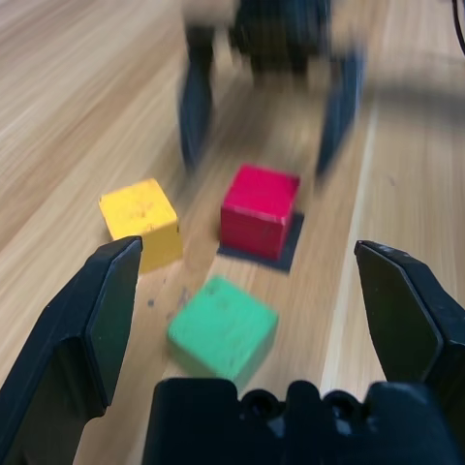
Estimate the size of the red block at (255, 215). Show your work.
Real span: about 5.5 cm
Opposite edges: (245, 251), (269, 170)
Apparent span = sqrt((269 - 245)^2 + (251 - 170)^2) = 84 px
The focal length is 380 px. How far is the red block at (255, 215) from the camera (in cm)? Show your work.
Depth = focal length * real span / apparent span = 380 * 5.5 / 84 = 24.9 cm
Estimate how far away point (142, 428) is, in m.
0.186
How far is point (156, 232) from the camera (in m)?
0.219
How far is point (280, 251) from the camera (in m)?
0.242
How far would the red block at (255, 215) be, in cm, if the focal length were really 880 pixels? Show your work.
Depth = focal length * real span / apparent span = 880 * 5.5 / 84 = 57.6 cm
